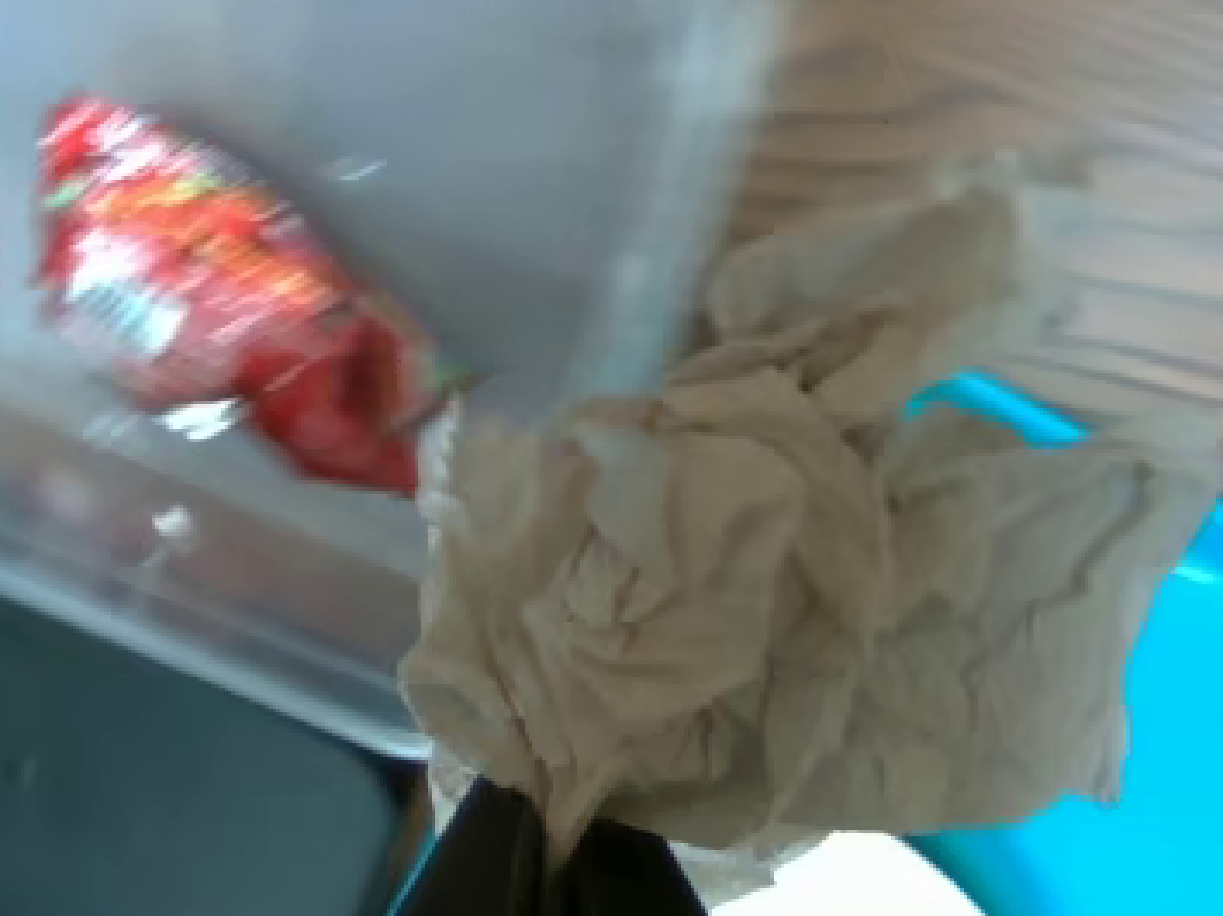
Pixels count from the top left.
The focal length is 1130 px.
Width-wise, the red wrapper comes in at 61 mm.
The longest measurement of the red wrapper is around 119 mm.
The red wrapper sits 298 mm from the camera.
